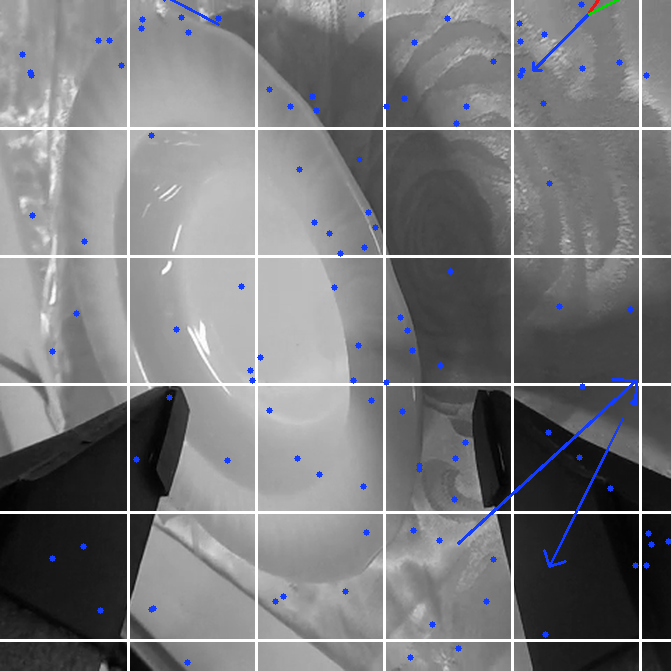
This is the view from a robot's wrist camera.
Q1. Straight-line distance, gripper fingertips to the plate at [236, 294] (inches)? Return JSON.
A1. {"value_in": 4}

